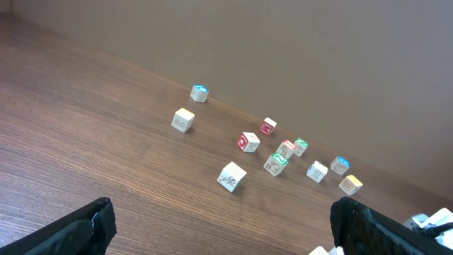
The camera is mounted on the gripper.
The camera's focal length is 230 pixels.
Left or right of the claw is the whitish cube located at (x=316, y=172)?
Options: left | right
right
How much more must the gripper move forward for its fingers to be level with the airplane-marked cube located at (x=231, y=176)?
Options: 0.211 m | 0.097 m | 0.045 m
0.211 m
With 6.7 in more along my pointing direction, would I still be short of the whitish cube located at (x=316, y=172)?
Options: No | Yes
Yes
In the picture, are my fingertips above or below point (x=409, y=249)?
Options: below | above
above
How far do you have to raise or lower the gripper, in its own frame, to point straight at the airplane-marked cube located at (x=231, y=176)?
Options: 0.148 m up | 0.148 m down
0.148 m down
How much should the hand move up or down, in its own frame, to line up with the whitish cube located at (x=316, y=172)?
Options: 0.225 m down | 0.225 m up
0.225 m down
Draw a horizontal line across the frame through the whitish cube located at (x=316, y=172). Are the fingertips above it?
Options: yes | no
no
